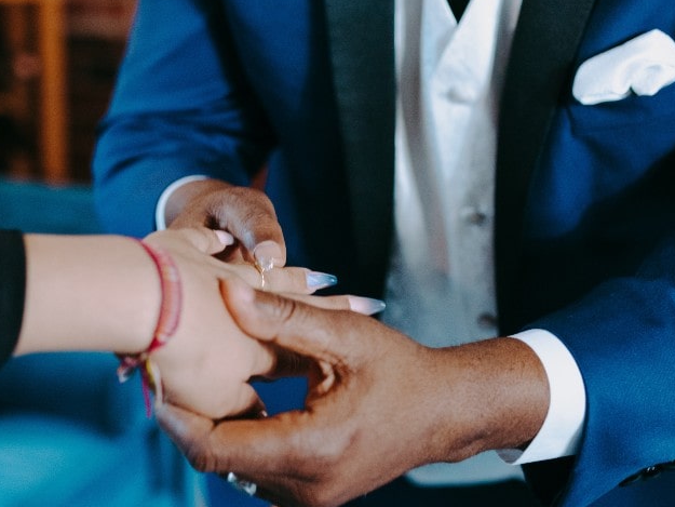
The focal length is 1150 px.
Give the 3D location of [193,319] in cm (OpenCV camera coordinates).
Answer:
(-10, 4, 78)

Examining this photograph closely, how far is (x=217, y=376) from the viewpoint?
2.60 feet

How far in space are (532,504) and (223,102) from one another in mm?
500

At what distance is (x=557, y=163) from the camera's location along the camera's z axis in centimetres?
94

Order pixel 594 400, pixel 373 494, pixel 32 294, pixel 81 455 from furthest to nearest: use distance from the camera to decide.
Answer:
pixel 81 455
pixel 373 494
pixel 594 400
pixel 32 294

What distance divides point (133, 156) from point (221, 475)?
0.42 metres

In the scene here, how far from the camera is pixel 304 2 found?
3.33 ft

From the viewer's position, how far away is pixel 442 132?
1007 millimetres

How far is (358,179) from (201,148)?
0.19 m

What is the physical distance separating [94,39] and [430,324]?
9.23 feet

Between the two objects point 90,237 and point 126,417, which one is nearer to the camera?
point 90,237

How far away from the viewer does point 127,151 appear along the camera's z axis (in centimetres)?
110

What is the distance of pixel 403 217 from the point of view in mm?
1044

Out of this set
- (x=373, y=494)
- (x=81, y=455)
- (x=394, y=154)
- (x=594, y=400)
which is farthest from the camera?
(x=81, y=455)

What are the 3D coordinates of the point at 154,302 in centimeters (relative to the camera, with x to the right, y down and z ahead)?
(-12, 3, 76)

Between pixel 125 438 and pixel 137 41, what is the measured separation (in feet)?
4.34

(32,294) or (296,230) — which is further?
(296,230)

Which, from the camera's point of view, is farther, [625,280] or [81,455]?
[81,455]

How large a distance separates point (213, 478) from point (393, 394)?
0.46 metres

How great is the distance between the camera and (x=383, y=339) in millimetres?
788

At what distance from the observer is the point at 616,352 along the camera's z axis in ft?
2.79

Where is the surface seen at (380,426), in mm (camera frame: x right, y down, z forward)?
(28, 116, 781)

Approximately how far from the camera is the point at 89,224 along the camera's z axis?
233 centimetres
